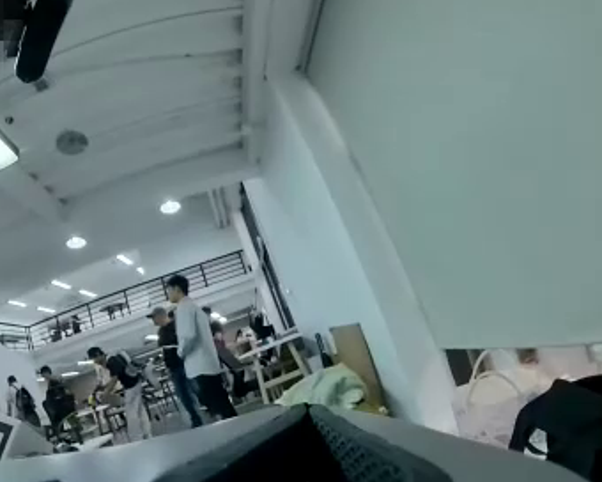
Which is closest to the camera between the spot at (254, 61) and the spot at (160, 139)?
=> The spot at (254, 61).
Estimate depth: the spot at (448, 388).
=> Approximately 1.00 m.
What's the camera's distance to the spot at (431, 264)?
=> Approximately 1.02 m.
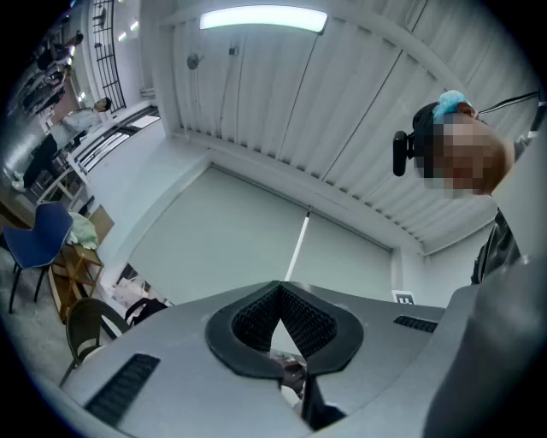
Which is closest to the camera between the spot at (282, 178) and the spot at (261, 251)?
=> The spot at (261, 251).
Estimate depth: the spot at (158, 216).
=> Approximately 1.25 m.
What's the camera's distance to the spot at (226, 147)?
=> Approximately 1.66 m.
